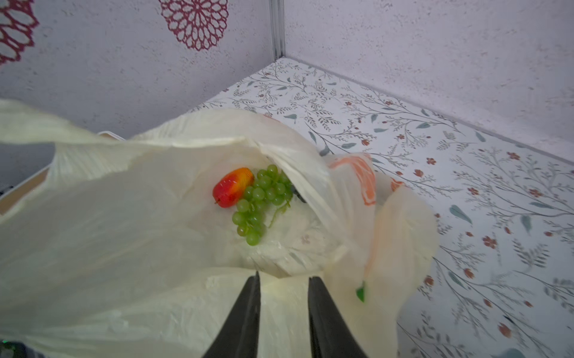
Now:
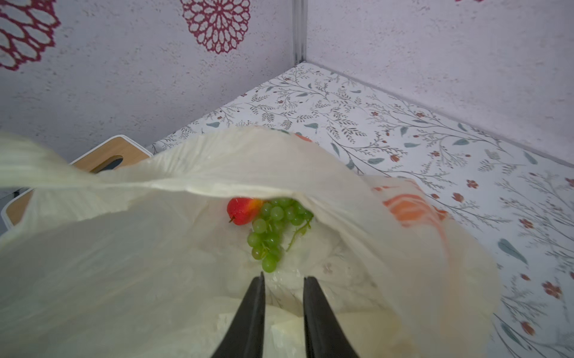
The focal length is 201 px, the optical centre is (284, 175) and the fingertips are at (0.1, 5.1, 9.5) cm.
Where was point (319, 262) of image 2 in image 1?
[298, 235]
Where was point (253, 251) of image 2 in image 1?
[238, 229]
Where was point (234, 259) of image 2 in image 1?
[221, 237]
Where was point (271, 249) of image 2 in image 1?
[254, 226]
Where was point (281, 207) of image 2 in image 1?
[262, 188]
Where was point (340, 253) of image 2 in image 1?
[316, 226]
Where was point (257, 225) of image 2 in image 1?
[240, 205]
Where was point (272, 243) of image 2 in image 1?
[256, 221]
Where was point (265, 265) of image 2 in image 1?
[249, 240]
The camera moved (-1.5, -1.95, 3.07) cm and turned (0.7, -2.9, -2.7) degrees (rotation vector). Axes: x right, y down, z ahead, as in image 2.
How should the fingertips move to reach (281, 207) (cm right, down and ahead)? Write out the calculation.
Match in image 1: (262, 188)
Lens distortion: small, but non-square pixels can throw off triangulation
Estimated depth ~ 28.1 cm
Right of the camera ~ -0.4 cm
Down from the camera ~ 4.1 cm
From the fingertips = (right, down, depth) - fingertips = (-0.4, 4.1, 28.1) - (0.1, 5.1, 9.5) = (-0.5, -1.0, 18.6) cm
Between the fingers? no
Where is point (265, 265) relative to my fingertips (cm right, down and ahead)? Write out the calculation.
Match in image 1: (249, 240)
Lens distortion: small
Corrected for the turn = (249, 240) rotated by (-0.7, 2.9, 2.7) degrees = (256, 241)
Disparity in y = 241 - 265 = -24 px
Pixels from centre = 241 - 175 = 66 px
Depth = (focal length * move down - pixels from centre * move ahead) / disparity = (201 * (-1.95) - 66 * 3.07) / (-24) = (-391.95 - 202.62) / (-24) = -594.57 / (-24) = 24.8 cm
Right of the camera ~ -2.4 cm
Down from the camera ~ 10.4 cm
From the fingertips = (right, down, depth) - fingertips = (-2.4, 10.4, 24.8) - (0.1, 5.1, 9.5) = (-2.5, 5.3, 15.3) cm
Between the fingers? no
